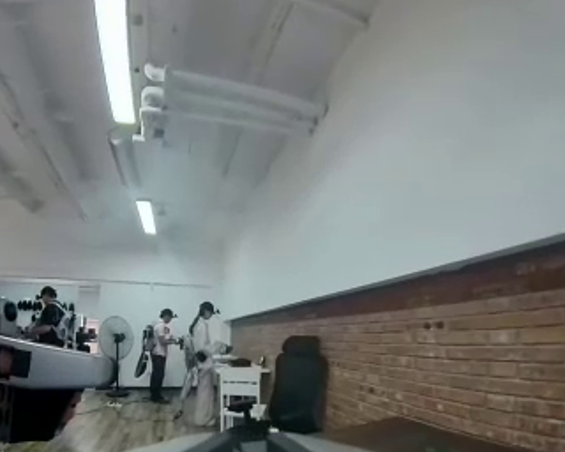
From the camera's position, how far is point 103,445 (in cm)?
164.0

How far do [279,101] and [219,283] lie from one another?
3.993 metres

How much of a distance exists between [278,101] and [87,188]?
12.742 ft

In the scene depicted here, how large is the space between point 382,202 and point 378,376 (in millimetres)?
945

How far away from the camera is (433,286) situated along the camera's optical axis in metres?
1.138

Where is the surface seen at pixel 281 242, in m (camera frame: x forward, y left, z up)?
(2.628, 0.007, -0.160)

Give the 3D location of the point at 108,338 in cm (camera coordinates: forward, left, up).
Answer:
(390.0, 317.5, -189.5)

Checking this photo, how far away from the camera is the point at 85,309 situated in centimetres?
423.3

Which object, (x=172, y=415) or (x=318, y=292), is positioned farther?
(x=172, y=415)

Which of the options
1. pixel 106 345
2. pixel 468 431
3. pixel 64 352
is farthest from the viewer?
pixel 106 345

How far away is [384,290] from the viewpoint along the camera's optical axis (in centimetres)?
142.6

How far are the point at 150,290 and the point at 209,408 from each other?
9.455ft

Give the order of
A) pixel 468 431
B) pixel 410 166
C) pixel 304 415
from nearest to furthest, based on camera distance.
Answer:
pixel 468 431
pixel 410 166
pixel 304 415

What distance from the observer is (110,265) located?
182.61 inches

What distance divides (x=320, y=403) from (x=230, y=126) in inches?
108.56

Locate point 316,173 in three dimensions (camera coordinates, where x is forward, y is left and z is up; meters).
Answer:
(2.142, -0.267, 0.408)

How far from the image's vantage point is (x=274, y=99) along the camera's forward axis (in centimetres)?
200.6

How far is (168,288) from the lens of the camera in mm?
4841

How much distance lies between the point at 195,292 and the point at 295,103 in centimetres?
410.0

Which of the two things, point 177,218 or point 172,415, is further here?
point 177,218

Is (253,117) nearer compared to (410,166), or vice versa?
(410,166)

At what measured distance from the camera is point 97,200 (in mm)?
4423

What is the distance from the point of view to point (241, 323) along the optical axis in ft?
14.152
